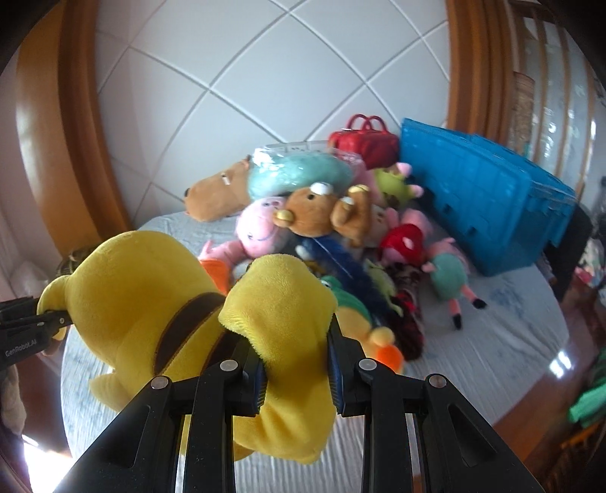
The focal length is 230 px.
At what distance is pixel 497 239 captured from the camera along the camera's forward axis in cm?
38.5

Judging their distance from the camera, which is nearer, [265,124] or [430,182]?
[430,182]

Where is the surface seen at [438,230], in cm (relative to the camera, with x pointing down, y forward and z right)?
(-9.3, 64.6, 44.6)

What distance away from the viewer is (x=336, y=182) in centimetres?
48.9

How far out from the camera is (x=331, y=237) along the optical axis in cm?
47.1

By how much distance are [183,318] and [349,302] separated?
0.774ft

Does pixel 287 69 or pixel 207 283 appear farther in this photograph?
pixel 287 69

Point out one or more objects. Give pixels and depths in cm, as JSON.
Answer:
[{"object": "blue crate", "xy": [488, 197], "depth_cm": 38.6}, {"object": "red handbag", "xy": [363, 140], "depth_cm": 67.3}, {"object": "big yellow plush", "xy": [152, 295], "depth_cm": 13.2}, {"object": "brown bear", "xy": [322, 212], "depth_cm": 42.7}]

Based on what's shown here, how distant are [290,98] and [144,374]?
2.958 feet

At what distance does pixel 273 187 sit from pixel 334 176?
0.136 meters

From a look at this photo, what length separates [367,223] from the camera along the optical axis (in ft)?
1.390

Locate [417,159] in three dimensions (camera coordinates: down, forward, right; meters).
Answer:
(-0.337, 0.661, 0.402)

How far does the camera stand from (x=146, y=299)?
0.422 ft

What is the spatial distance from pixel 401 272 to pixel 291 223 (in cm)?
24.1

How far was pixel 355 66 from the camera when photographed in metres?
0.660

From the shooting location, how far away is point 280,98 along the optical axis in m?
0.706

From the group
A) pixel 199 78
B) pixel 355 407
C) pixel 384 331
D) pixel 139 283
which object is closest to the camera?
pixel 355 407

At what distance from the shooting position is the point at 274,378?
8.8cm
